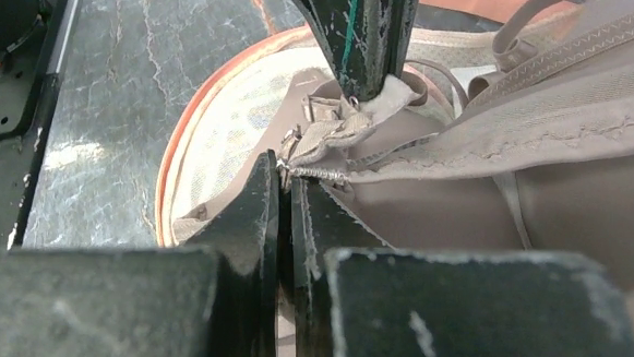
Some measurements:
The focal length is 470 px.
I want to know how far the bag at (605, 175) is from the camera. 6.7 in
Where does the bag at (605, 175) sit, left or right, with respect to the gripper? right
